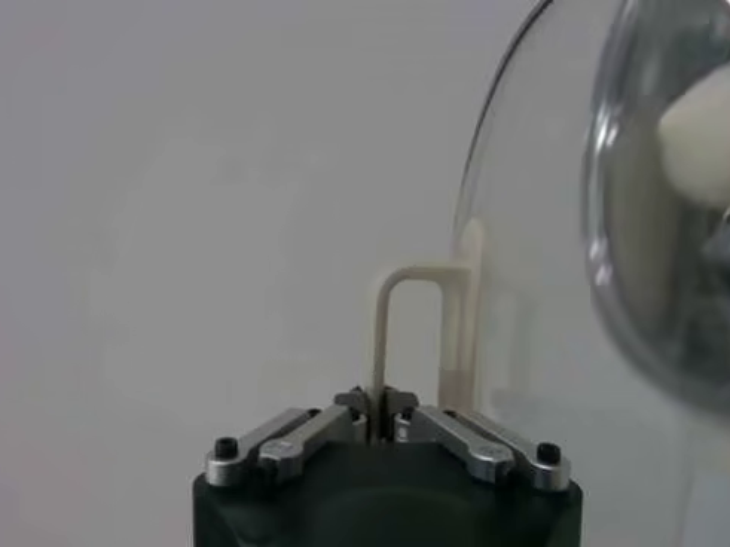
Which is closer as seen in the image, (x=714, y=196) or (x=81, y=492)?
(x=714, y=196)

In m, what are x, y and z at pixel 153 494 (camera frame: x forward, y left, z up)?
(0.510, 0.224, -0.234)

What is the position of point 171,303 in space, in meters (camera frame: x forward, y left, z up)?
(0.484, 0.193, -0.030)

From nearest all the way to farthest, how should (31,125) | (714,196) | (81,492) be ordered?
(714,196) < (31,125) < (81,492)

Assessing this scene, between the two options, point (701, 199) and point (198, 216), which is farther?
point (198, 216)

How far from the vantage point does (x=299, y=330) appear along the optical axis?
1.621 feet

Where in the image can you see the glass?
(531, 223)

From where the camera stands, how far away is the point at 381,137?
478 millimetres

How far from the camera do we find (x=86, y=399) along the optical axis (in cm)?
48.9

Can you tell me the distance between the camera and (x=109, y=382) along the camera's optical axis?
0.488 m

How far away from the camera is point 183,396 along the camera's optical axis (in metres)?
0.497

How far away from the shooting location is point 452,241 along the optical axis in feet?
1.588

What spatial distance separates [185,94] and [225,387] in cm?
29.1

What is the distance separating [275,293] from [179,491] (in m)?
0.236

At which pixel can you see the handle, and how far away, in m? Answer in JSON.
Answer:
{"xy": [412, 335], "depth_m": 0.492}

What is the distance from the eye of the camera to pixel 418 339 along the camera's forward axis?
0.493 m

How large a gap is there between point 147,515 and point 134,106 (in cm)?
42.1

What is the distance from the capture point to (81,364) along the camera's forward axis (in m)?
0.485

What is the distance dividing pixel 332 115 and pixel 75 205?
268 millimetres
